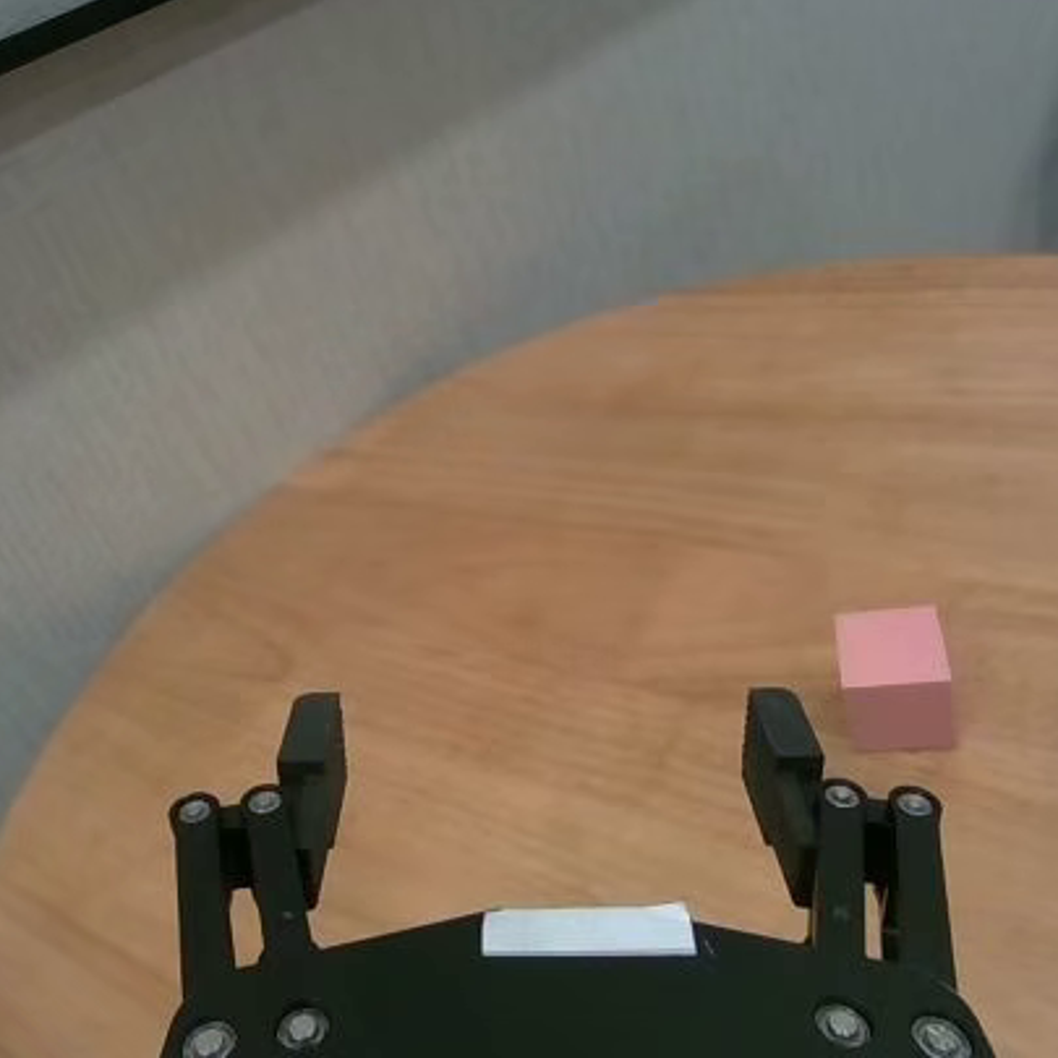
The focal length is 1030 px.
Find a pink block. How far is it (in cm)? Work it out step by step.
Location: (894, 664)
Opposite edges: (888, 609), (903, 747)
Apparent span = √((903 − 888)² + (747 − 609)²) = 139 px
Actual span ≈ 4.1 cm
Depth = focal length × actual span / apparent span = 1030 × 4.1 / 139 = 30.4 cm
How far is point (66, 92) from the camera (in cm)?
44.2
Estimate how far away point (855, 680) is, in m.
0.30
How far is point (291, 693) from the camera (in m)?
0.42
